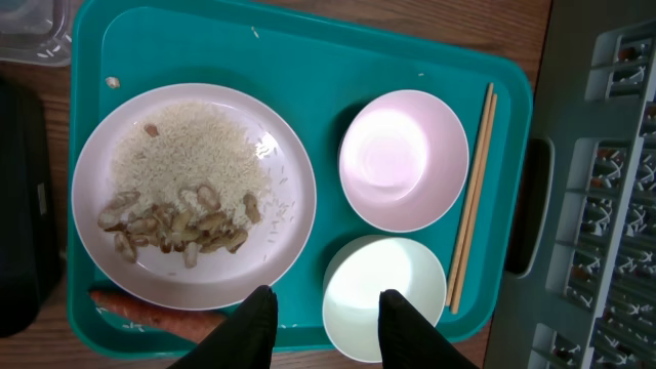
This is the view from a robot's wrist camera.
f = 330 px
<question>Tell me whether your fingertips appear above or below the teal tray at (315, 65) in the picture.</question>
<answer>Below</answer>
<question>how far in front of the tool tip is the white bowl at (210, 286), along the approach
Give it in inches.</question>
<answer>Approx. 6.1 in</answer>
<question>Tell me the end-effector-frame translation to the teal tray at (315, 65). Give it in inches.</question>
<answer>0.5 in to the left / 1.5 in up / 9.5 in forward</answer>
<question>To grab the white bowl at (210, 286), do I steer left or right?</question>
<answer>Left</answer>
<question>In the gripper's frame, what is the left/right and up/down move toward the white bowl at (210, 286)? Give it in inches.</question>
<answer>4.1 in to the left / 5.5 in down</answer>
